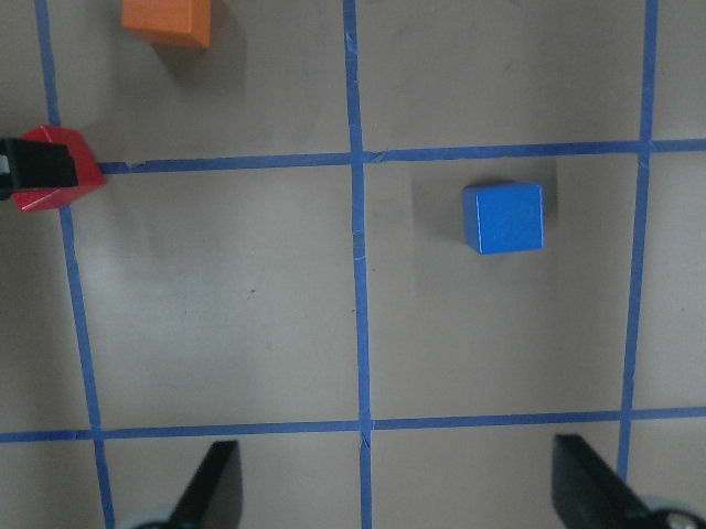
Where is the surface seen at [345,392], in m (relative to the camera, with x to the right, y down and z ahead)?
(-0.012, 0.119, 0.461)

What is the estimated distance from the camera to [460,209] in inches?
16.94

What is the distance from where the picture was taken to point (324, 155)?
0.422 metres

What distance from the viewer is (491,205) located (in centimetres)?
38.1

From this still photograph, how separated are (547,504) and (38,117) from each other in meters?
0.566

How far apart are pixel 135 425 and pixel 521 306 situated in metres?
0.365

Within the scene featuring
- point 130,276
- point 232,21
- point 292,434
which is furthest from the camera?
point 292,434

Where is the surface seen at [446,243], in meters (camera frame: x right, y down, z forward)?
(0.074, -0.015, 0.436)

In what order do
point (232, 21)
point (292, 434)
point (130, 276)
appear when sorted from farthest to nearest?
1. point (292, 434)
2. point (130, 276)
3. point (232, 21)

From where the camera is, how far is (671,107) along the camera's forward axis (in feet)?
1.363

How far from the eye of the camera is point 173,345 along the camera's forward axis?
1.481ft

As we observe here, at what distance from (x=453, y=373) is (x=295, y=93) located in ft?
0.909

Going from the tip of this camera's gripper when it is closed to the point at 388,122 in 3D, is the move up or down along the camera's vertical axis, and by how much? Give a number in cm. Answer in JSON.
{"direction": "up", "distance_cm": 17.3}

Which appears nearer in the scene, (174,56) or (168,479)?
(174,56)

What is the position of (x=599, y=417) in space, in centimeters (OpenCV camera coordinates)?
(22.0, 14.3, 46.6)

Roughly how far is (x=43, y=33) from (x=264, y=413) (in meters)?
0.366

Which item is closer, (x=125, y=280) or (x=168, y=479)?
(x=125, y=280)

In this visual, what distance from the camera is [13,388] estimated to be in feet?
1.503

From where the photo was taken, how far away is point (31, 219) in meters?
0.430

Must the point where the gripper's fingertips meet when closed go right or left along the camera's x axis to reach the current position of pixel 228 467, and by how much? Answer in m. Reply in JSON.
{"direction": "left", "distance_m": 0.045}

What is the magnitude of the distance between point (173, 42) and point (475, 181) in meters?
0.263

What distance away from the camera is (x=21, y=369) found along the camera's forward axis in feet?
1.492

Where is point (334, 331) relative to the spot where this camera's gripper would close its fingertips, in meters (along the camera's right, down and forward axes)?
(-0.033, 0.002, 0.290)

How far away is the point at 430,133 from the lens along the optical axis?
419mm

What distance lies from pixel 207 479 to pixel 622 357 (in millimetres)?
431

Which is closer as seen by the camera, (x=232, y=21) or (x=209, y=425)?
(x=232, y=21)

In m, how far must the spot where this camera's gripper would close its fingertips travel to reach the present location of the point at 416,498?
0.363
